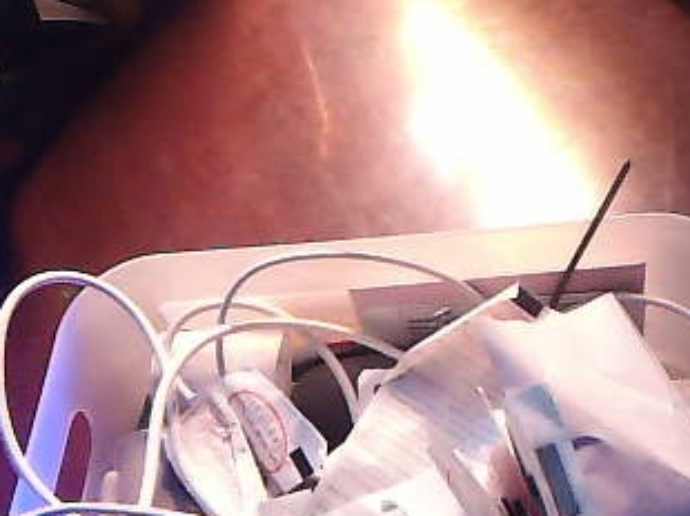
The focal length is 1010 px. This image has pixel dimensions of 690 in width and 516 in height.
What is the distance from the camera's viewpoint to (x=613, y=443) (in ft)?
0.844

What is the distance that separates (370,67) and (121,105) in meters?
0.132

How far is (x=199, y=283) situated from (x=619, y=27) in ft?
0.861

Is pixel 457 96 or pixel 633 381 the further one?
pixel 457 96

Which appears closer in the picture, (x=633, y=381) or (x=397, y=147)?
(x=633, y=381)

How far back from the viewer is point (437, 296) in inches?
13.62

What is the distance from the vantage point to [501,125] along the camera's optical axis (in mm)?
471

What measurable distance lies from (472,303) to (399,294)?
25mm

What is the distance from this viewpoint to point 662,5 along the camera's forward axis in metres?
0.498

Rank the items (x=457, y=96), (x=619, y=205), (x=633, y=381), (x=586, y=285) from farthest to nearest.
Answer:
(x=457, y=96) → (x=619, y=205) → (x=586, y=285) → (x=633, y=381)

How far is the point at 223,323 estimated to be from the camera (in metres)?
0.345

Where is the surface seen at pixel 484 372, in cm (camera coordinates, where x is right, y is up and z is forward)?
(3.9, -3.2, 28.4)

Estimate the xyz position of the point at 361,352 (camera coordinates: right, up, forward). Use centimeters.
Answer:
(0.6, -3.5, 37.3)

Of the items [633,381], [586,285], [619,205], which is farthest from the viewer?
[619,205]

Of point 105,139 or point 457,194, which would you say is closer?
point 457,194

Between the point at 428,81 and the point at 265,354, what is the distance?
19.9 cm

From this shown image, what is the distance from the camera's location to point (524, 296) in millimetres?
315

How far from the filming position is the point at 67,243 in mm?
480

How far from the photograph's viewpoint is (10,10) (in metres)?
0.458

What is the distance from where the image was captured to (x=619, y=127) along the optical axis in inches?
17.95

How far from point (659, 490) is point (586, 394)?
0.030m

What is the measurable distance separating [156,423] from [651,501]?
0.493 feet

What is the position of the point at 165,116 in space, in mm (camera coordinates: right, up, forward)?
(-92, 72, 519)
